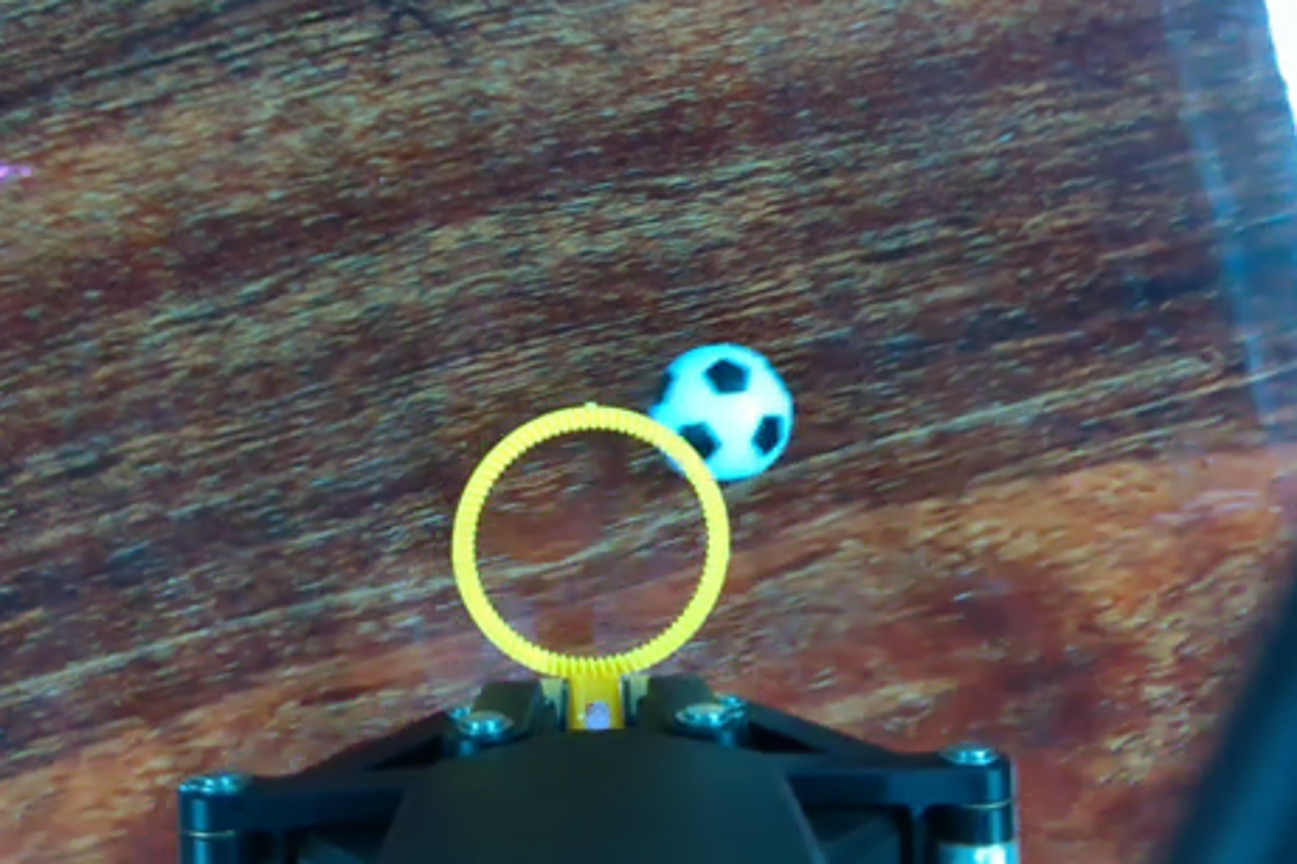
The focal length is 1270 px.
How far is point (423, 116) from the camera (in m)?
0.311
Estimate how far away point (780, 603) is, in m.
0.325
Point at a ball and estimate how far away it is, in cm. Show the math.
Pixel: (727, 409)
Opposite edges: (677, 357), (778, 455)
Span in the image = √((778 − 677)² + (455 − 357)²) = 141 px
Actual span ≈ 3.6 cm
Distance = focal length × actual span ÷ span in the image = 1270 × 3.6 ÷ 141 = 32.4 cm
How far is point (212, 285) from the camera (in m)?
0.308
